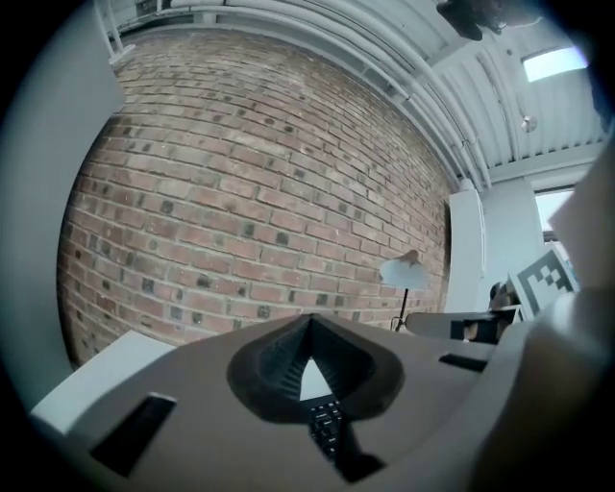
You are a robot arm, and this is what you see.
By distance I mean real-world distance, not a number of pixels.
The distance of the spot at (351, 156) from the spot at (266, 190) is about 41.1 cm.
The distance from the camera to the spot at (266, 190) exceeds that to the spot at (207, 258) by 7.1 cm.
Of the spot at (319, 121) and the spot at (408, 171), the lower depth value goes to the spot at (319, 121).
